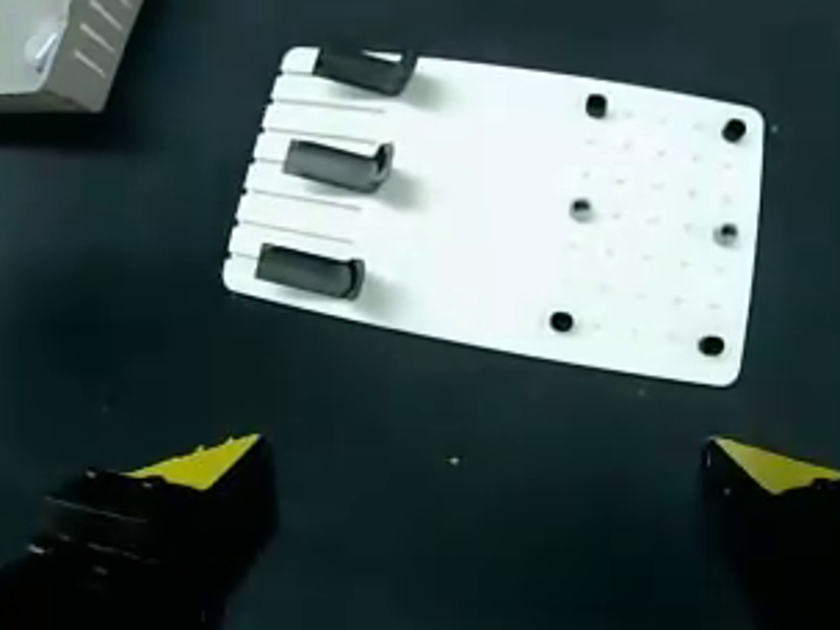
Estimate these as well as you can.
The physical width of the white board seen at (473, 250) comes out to 6.3 inches.
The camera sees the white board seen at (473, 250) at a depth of 12.3 inches.
